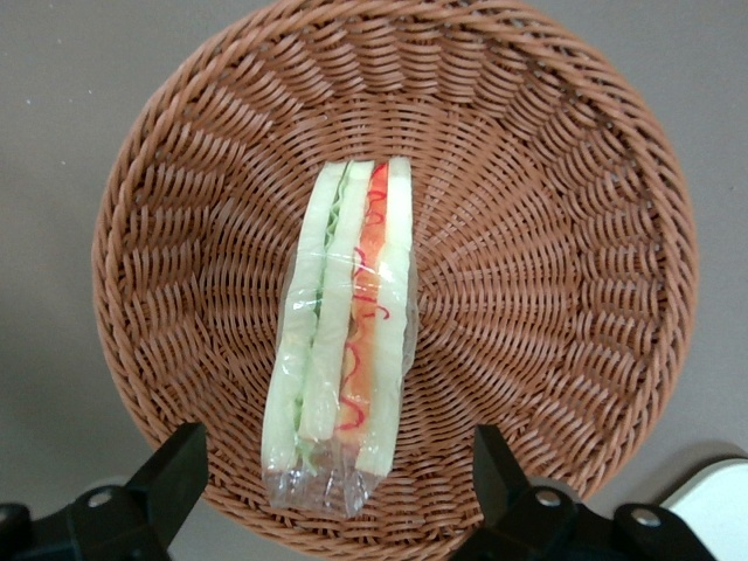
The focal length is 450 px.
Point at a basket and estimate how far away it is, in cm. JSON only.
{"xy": [551, 292], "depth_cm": 25.7}
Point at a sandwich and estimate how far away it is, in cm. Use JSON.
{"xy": [346, 339], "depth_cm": 17.4}
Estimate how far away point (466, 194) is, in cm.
24.6
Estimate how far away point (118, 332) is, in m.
0.226
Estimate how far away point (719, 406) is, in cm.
28.6
